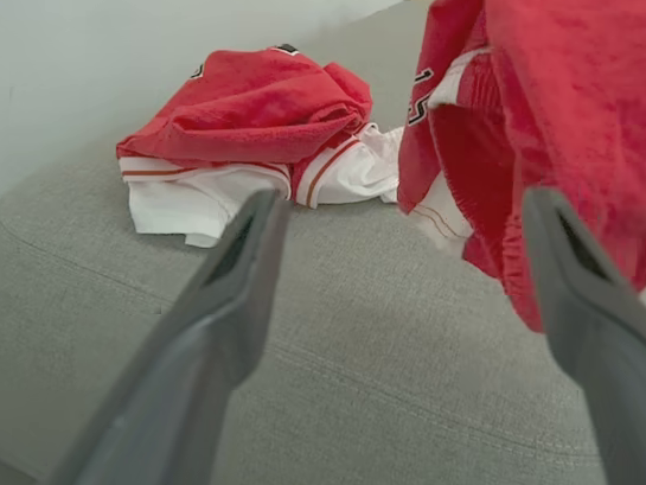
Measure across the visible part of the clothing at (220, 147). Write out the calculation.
True size ~ 19.3 cm
Edges: (121, 172), (370, 110)
Size in pixels = sqrt((370 - 121)**2 + (172 - 110)**2) = 257 px
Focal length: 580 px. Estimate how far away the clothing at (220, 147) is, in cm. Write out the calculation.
Depth = focal length * true size / size in pixels = 580 * 19.3 / 257 = 43.6 cm
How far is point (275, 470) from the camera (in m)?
0.37
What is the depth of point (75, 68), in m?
0.64
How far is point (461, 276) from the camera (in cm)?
41.4
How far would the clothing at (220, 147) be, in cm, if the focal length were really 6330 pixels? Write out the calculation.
Depth = focal length * true size / size in pixels = 6330 * 19.3 / 257 = 475.4 cm
